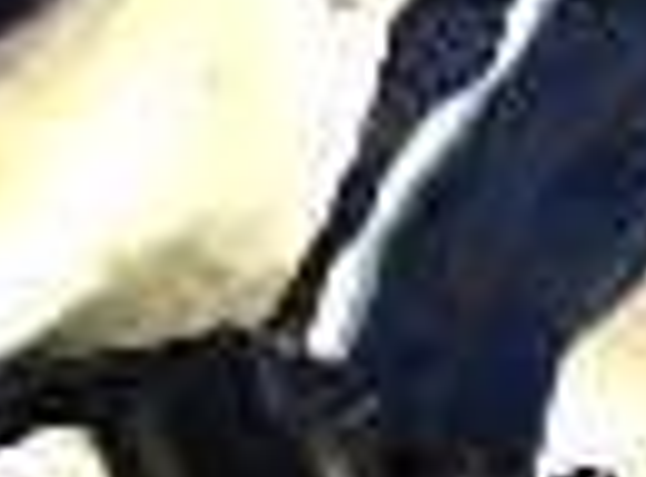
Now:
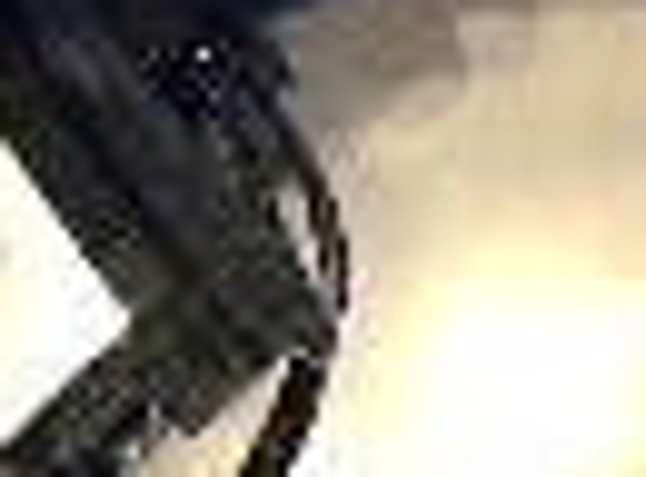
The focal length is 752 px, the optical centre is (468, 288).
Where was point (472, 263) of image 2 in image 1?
[627, 379]
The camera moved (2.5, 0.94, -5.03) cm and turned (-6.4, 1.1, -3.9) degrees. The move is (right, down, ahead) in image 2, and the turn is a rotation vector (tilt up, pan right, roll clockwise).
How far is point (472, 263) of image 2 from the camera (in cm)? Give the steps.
In image 1: (627, 379)
Lens distortion: small
With the camera's turn undone = (627, 379) rotated by (6.4, -1.1, 3.9) degrees = (607, 304)
Parallax in x = 607 - 472 = 135 px
Pixels from centre = 607 - 468 = 139 px
Depth = (focal length · move right - pixels from centre · move ahead) / parallax = (752 · 2.5 - 139 · (-5.03)) / 135 = (1880 - (-699.17)) / 135 = 2579.17 / 135 = 19.1 cm
